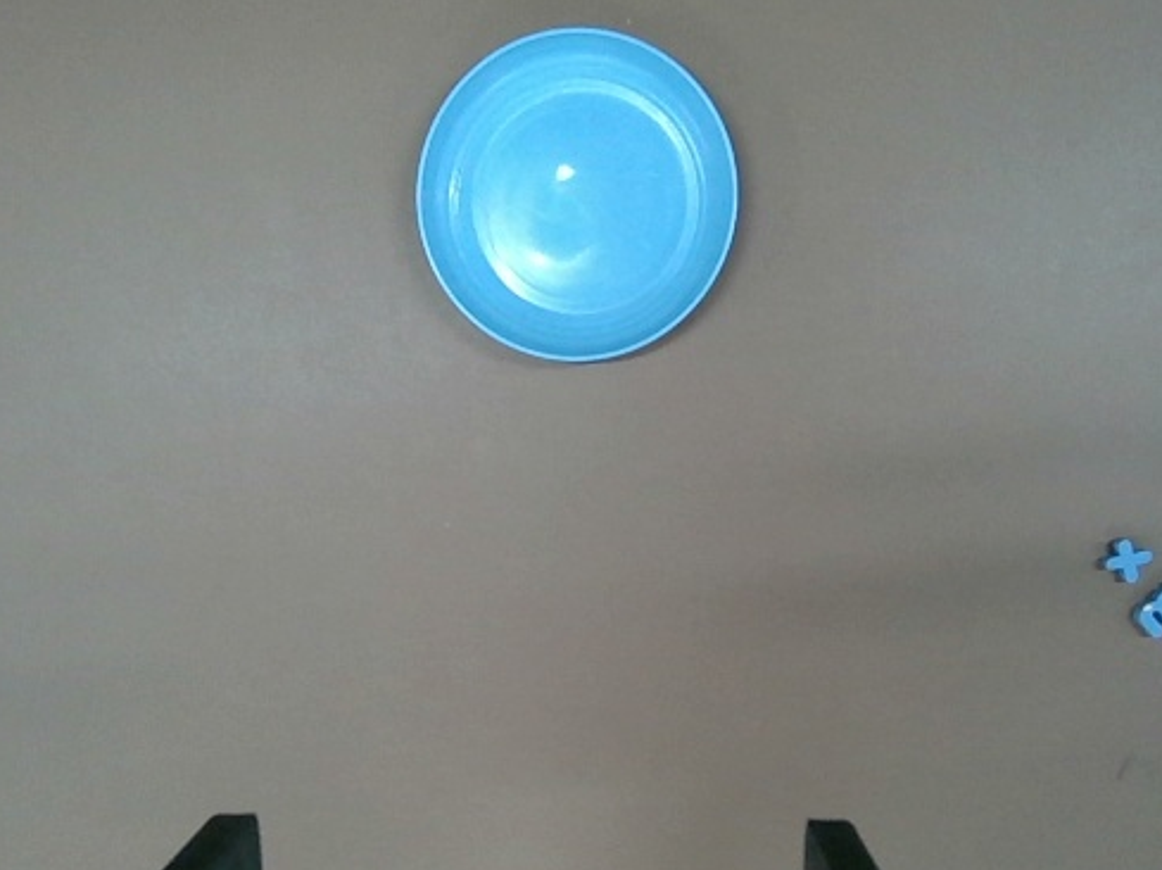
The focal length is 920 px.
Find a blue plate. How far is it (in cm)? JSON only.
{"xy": [578, 191], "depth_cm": 58.6}
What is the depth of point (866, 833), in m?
0.654
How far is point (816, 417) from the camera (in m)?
0.609
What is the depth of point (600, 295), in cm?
59.4
